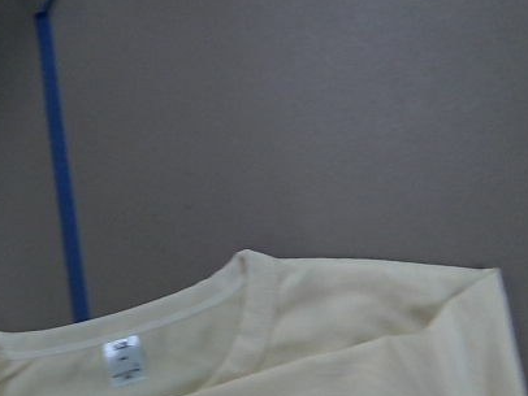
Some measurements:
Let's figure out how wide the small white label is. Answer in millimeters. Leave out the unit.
21
